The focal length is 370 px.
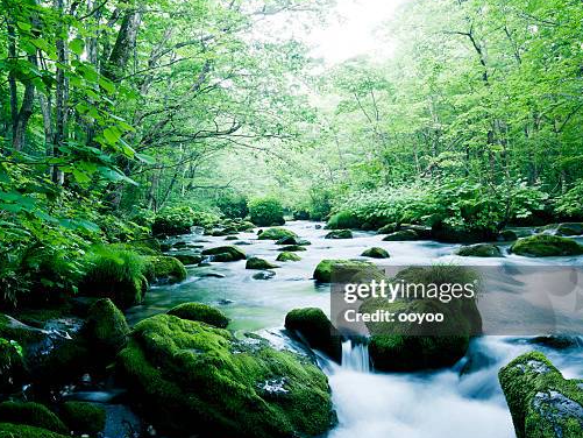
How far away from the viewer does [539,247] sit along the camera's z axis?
924 cm

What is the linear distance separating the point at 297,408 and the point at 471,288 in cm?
309

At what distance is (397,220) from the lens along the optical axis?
53.7 ft

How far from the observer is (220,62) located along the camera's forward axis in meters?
8.51

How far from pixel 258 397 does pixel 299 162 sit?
7.61 meters

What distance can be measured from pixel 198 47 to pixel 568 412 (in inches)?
326

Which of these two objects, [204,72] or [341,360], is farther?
[204,72]

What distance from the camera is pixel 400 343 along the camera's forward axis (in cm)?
440

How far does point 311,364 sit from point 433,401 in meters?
1.36

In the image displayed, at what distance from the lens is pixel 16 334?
3.33 m

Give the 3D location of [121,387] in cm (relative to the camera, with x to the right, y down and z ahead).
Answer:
(-164, 162, 344)

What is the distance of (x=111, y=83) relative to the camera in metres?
1.59

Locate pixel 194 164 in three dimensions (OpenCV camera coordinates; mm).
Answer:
(-5232, -2918, 19610)

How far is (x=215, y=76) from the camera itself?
881cm

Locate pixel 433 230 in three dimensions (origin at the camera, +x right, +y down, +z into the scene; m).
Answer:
(4.63, 0.37, 12.46)

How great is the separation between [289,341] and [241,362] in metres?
1.14

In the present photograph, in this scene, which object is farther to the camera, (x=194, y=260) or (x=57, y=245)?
(x=194, y=260)

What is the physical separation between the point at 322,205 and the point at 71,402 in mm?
23382

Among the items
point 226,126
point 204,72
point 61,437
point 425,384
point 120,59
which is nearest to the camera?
point 61,437

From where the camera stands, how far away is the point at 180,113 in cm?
836

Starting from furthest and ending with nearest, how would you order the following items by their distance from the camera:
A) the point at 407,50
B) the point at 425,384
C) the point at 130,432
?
the point at 407,50, the point at 425,384, the point at 130,432

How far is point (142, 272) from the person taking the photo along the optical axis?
6673 mm
